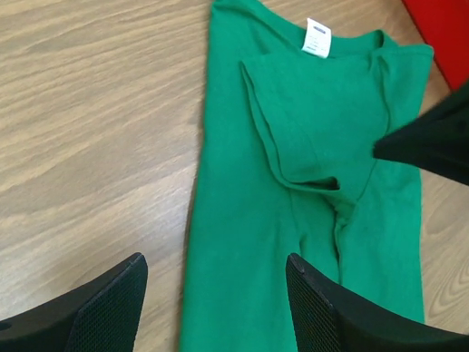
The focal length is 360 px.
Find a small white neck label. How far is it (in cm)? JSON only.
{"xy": [318, 35], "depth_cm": 34.9}
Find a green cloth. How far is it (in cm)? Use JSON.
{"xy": [292, 180], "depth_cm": 31.2}
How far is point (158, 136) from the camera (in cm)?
28.1
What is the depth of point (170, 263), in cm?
27.0
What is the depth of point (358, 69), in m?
0.370
